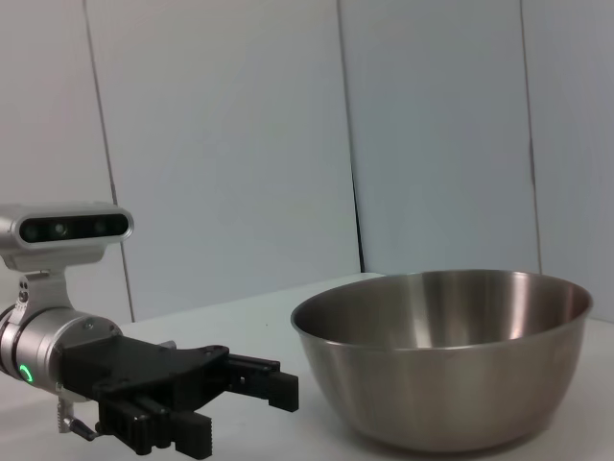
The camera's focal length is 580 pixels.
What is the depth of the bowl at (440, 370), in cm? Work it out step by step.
Physical size ≈ 18.0 cm
Edge pixels: (311, 367), (578, 356)
Size in the image = √((578 - 311)² + (367 - 356)²) = 267 px
Distance from the camera = focal length · physical size / size in the image = 580 · 18.0 / 267 = 39.1 cm
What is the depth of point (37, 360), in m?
0.348
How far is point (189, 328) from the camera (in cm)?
80.2
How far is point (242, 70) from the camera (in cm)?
93.4
